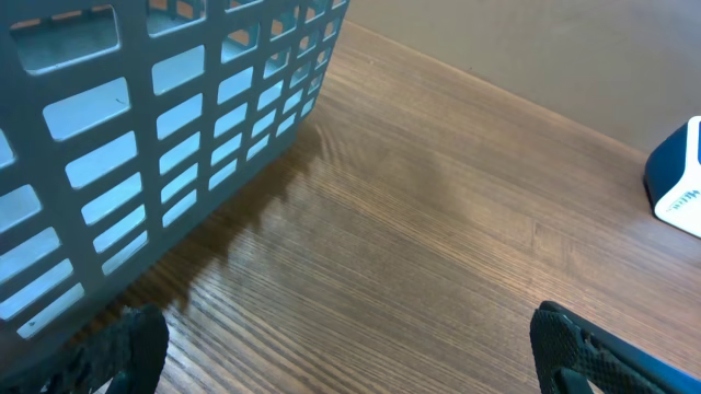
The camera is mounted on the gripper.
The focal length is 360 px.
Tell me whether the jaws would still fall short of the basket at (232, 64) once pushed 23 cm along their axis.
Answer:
Nope
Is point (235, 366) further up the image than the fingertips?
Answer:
Nope.
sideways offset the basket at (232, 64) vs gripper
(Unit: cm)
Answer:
To line the gripper up with the basket at (232, 64), it needs to move 5.4 cm to the left.
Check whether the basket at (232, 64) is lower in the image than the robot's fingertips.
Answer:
Nope.
